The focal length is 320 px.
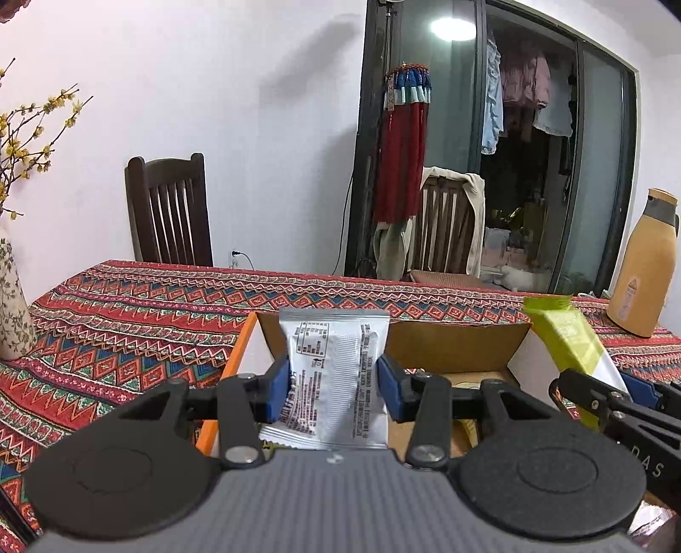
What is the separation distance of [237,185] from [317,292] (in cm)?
117.4

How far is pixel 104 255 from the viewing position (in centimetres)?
59.1

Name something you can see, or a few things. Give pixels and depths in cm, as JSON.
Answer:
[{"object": "patterned tablecloth", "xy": [141, 306], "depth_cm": 42.7}, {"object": "open cardboard box", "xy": [450, 342], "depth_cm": 33.1}, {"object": "silver-white snack packet", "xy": [336, 378], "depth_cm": 14.6}]

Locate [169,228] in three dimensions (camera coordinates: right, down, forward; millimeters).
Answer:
(-486, -160, 826)

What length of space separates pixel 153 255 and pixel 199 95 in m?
0.612

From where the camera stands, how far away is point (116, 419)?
0.200 ft

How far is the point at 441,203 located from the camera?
4.890 ft

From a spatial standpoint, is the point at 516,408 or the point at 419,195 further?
the point at 419,195

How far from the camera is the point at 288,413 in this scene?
138 mm

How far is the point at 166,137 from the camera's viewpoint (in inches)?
30.50

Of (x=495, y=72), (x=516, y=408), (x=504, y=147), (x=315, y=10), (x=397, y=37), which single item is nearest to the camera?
(x=516, y=408)

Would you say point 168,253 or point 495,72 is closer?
point 168,253

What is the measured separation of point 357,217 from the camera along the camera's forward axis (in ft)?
5.698

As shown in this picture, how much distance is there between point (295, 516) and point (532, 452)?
1.98 inches

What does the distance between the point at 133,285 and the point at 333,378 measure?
1.653ft

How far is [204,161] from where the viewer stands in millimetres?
973

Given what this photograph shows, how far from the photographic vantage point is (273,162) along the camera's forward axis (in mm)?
1682

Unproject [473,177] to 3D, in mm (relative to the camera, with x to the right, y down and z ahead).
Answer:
(690, -538, 1439)
